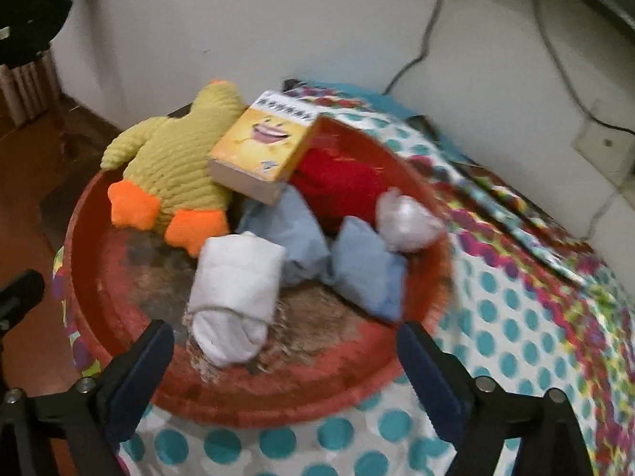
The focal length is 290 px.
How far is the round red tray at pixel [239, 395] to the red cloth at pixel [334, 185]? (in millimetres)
Close to 168mm.
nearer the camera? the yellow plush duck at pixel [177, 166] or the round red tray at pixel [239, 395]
The round red tray, I think.
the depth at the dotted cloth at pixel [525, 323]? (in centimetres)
Around 21.4cm.
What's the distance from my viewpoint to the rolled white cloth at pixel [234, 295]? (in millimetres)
About 165mm.
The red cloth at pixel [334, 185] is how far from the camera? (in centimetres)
About 22.3cm.
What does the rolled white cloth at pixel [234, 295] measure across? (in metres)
0.056m, roughly.
